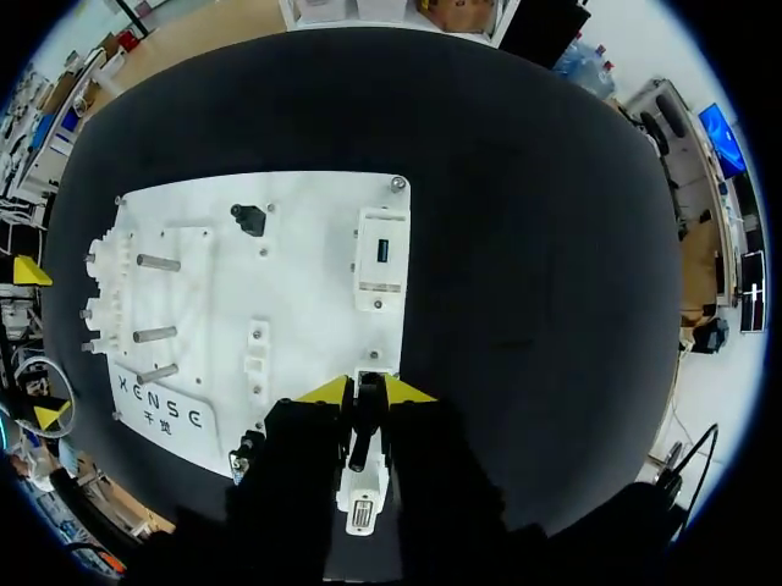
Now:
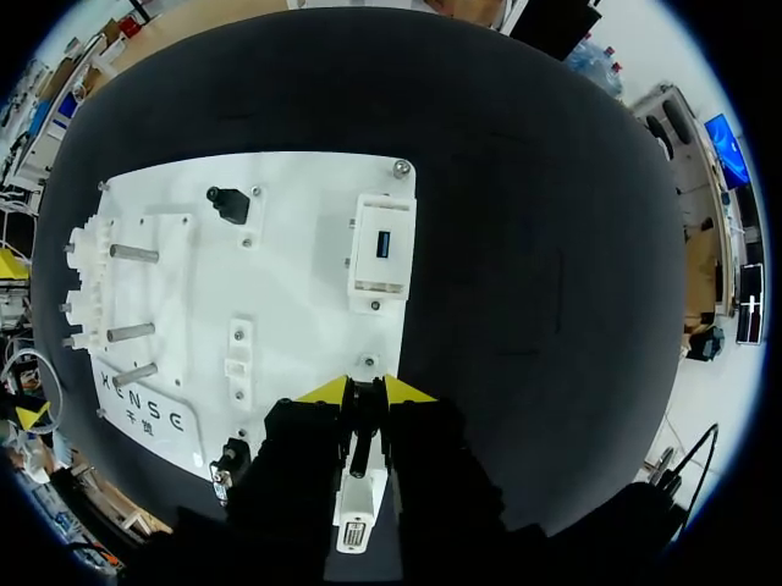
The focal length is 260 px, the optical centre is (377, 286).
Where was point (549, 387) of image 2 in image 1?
[544, 378]
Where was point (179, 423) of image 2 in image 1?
[197, 419]
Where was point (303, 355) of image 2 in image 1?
[315, 351]
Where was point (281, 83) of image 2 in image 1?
[286, 106]
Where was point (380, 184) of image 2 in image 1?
[379, 199]
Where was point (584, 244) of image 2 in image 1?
[572, 243]
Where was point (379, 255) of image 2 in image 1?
[379, 260]
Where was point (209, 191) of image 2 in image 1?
[233, 208]
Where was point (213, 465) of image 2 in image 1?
[232, 454]
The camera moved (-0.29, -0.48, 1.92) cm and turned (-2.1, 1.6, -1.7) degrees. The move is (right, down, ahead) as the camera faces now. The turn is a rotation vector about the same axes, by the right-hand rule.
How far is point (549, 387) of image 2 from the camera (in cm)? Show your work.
Match in image 1: (544, 378)
Lens distortion: too large to triangulate
Depth ~ 14.7 cm
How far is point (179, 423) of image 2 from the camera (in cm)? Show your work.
Match in image 1: (197, 419)
Lens distortion: too large to triangulate
Depth ~ 13.1 cm
